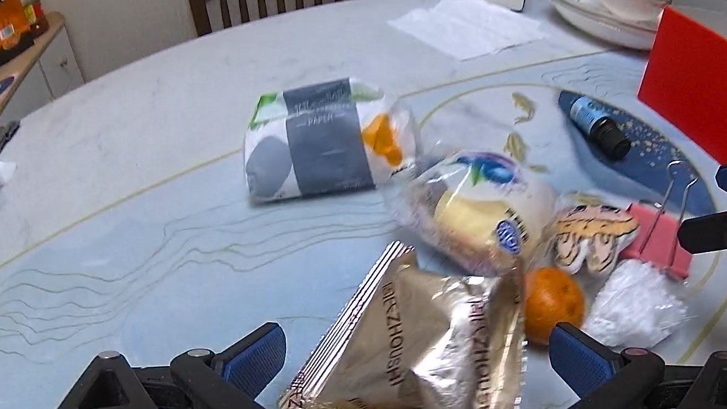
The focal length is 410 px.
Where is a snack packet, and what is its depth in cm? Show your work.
Pixel: (479, 207)
Opposite edges: (424, 171), (536, 246)
Size in pixels = √((536 − 424)² + (246 − 171)²) = 135 px
Actual size ≈ 6.8 cm
Depth = focal length × actual size / size in pixels = 410 × 6.8 / 135 = 20.7 cm
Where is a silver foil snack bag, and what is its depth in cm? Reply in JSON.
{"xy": [436, 343], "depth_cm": 14.2}
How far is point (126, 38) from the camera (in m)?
0.821
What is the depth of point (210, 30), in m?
0.937
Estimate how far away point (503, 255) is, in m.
0.183
